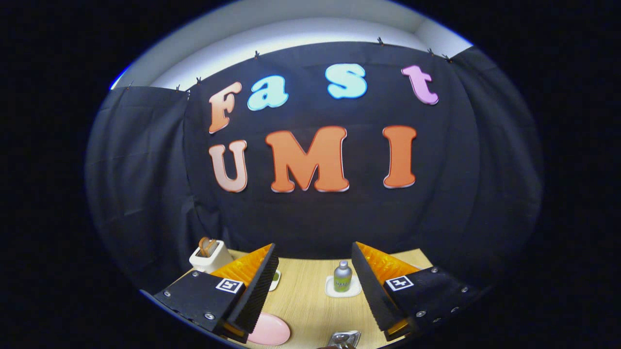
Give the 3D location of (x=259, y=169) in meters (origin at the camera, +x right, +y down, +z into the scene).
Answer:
(-0.265, -0.061, 0.729)

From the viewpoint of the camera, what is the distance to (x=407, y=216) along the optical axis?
2.102 ft

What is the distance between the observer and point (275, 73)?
600 mm

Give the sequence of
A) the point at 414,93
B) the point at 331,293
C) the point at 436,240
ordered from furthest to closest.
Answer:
the point at 436,240, the point at 414,93, the point at 331,293

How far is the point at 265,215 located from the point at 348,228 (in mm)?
430

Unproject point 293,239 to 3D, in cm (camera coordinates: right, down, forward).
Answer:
(-11.0, 35.5, 78.7)

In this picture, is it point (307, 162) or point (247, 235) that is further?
point (247, 235)

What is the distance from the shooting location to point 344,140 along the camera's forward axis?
617 mm

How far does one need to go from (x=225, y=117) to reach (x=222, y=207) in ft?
2.03

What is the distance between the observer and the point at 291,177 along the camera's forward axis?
704 mm

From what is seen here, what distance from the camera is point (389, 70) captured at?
1.622ft

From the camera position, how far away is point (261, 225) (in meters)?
0.81

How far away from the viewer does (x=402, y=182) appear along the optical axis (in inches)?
24.03

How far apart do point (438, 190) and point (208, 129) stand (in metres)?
1.30

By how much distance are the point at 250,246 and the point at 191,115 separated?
3.651ft

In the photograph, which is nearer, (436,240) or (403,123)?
(403,123)

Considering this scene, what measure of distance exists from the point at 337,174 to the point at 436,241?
2.396ft

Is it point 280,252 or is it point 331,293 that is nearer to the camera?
point 331,293

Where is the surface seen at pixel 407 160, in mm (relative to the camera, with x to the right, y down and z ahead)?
(390, -100, 585)

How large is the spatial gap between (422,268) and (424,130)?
687 millimetres

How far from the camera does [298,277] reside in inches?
21.49

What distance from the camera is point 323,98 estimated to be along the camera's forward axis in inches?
23.22

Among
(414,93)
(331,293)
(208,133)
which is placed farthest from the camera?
(208,133)
